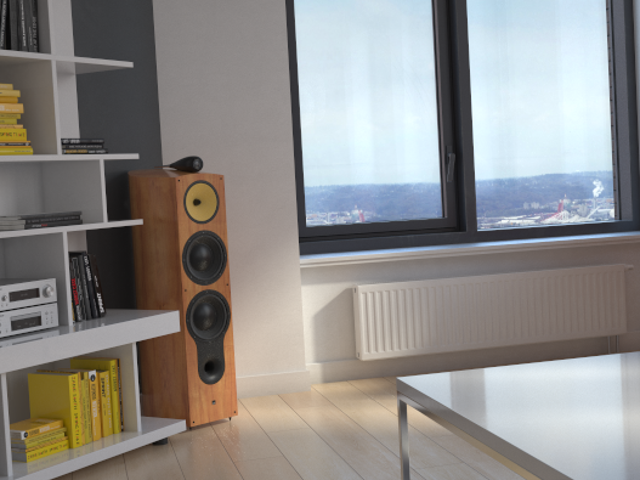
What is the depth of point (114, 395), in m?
4.000
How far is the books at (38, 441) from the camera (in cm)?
368.6
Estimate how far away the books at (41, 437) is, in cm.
369.8
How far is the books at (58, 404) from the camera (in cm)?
380.3
